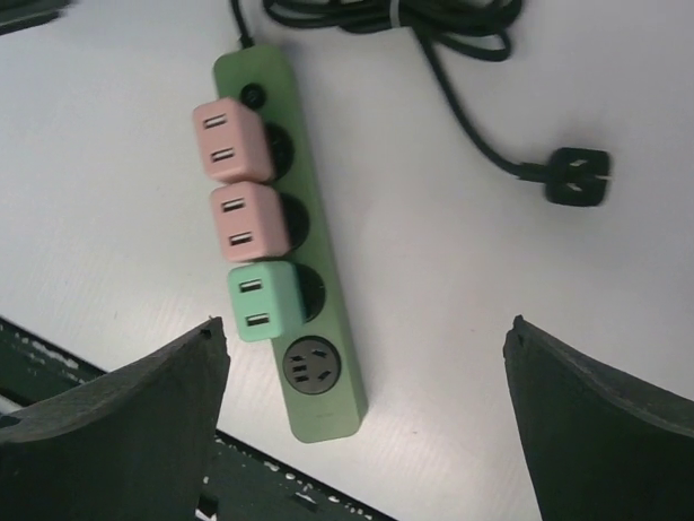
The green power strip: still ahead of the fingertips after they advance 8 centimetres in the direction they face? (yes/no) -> no
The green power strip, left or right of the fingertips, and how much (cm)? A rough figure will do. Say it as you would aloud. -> three centimetres left
